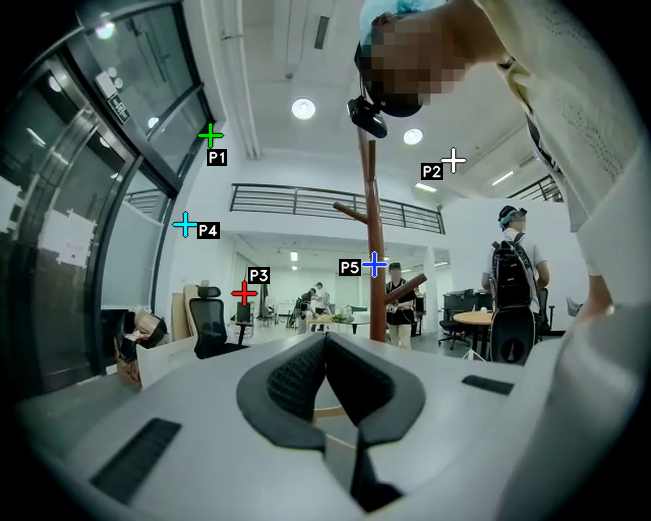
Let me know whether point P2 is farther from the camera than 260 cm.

yes

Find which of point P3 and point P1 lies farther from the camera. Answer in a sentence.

Given point P3 and point P1, the farther one from the lens is point P3.

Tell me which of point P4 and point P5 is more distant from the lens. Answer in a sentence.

In terms of distance to the camera, between point P4 and point P5 the larger belongs to point P4.

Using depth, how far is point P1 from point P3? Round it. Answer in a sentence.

A straight line from point P1 to point P3 would be 568 cm long.

